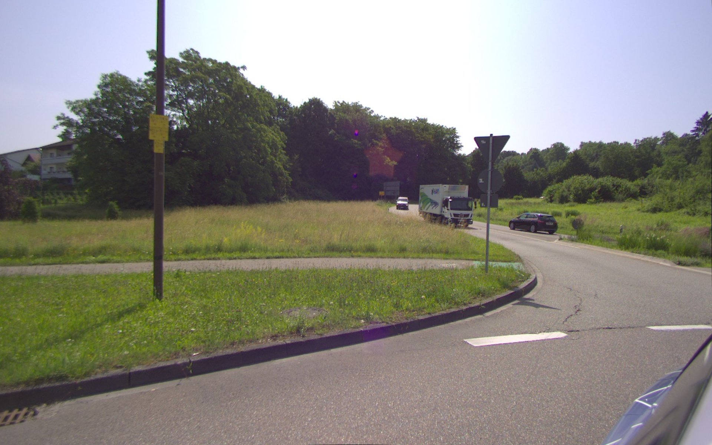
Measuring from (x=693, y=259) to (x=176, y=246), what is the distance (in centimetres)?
1764

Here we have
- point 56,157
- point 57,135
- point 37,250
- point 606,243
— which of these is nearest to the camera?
point 37,250

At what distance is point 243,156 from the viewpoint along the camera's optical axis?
4844cm

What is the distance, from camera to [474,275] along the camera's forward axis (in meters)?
8.67

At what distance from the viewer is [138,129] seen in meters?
41.9

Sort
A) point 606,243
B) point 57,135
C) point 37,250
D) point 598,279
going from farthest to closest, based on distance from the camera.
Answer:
1. point 57,135
2. point 606,243
3. point 37,250
4. point 598,279

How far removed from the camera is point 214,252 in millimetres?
12377

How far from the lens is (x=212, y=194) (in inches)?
1811

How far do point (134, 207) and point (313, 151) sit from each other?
1628 inches

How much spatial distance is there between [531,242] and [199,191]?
38.5m

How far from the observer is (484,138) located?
9.07 meters

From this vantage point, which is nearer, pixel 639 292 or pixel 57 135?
pixel 639 292

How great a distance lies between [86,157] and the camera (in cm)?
4105

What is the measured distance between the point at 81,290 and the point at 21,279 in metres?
2.11

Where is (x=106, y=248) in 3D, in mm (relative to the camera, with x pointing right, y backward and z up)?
(-7693, -11588, -904)

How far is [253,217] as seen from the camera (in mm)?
31360

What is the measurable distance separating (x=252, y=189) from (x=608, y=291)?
150 ft

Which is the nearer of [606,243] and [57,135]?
[606,243]

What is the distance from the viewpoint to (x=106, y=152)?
136 feet

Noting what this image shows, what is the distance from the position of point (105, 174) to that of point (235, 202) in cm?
1577

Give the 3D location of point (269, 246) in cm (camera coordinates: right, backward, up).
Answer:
(-315, -1421, -104)

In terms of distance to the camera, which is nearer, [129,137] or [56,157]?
[129,137]

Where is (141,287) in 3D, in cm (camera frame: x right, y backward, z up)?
(-389, -682, -123)
